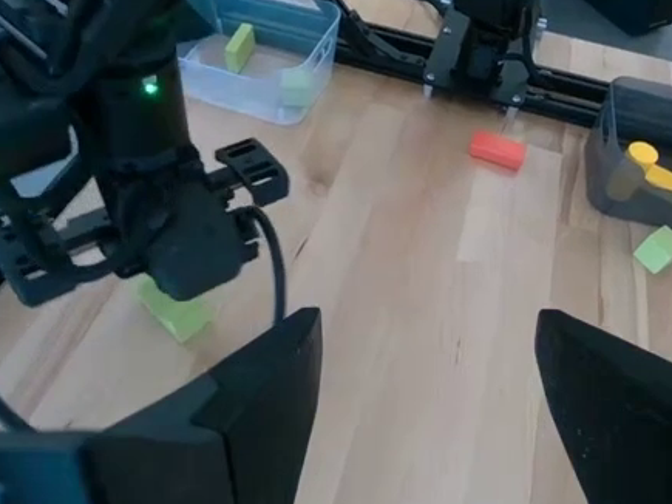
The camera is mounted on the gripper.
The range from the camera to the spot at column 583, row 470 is 8.4 cm.
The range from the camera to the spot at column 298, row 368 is 9.3 cm.
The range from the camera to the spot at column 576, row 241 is 50.1 cm.
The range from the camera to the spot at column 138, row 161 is 27.7 cm.
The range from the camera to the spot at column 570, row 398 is 8.7 cm.
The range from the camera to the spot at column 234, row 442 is 6.6 cm.
